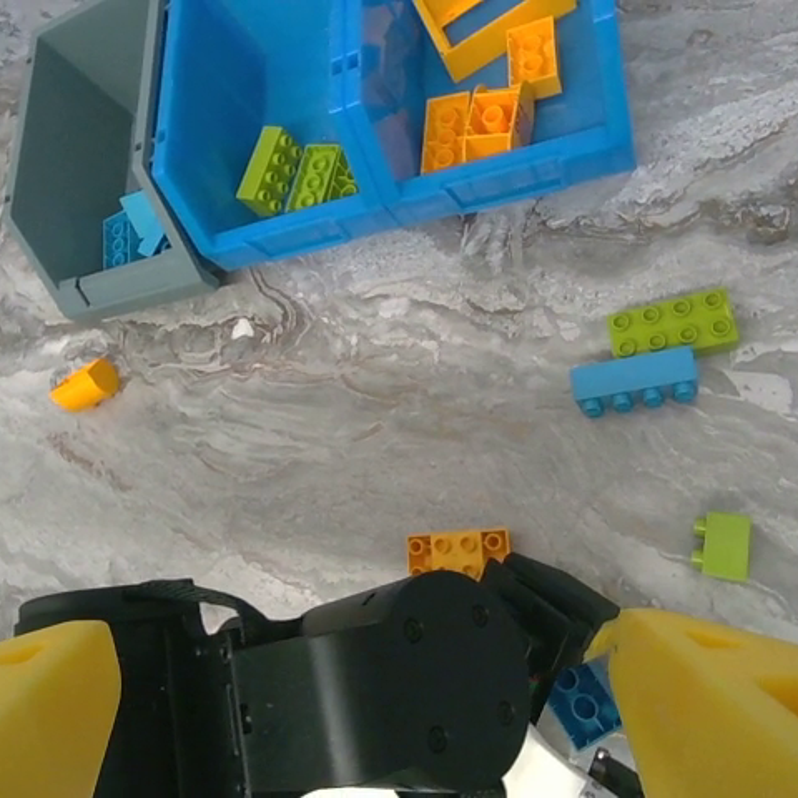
Which half of the picture would contain the lime lego at (670, 320), right or left, after a flip that keeps the top and bottom edges where they are?
=> Left
Of the right or left border of the picture, which does the lime lego at (670, 320) sit nearer to?
=> Right
